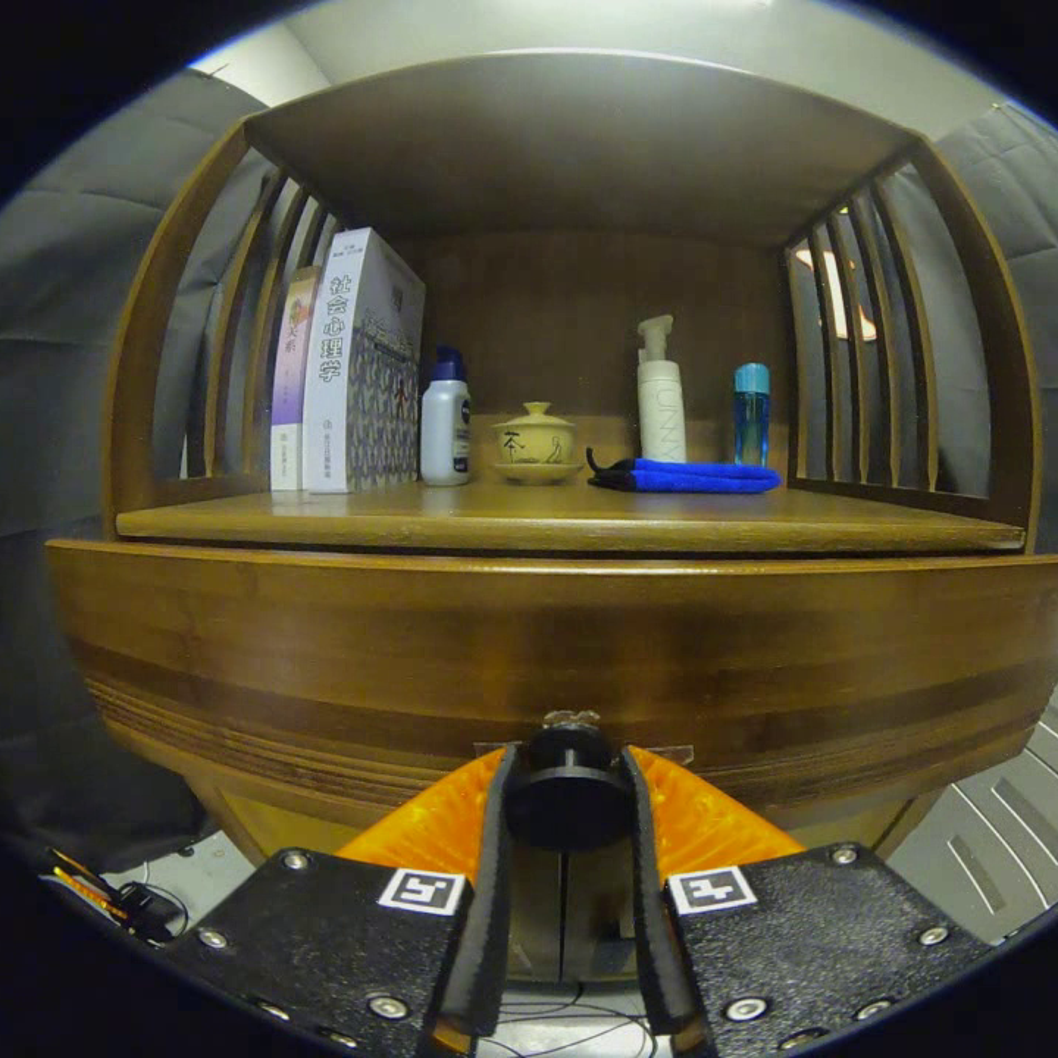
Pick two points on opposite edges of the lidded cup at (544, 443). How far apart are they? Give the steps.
Physical size ≈ 6.9 cm
Edge pixels: (497, 443), (576, 443)
Size in the image = 576 − 497 = 79 px
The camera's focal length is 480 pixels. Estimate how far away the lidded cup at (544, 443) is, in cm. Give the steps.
Distance = focal length × physical size / size in the image = 480 × 6.9 / 79 = 41.9 cm
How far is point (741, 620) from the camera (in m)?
0.15
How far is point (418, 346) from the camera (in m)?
0.44
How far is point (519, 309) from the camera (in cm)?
48.7
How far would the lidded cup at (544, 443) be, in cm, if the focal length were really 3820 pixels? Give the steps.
Distance = focal length × physical size / size in the image = 3820 × 6.9 / 79 = 333.6 cm
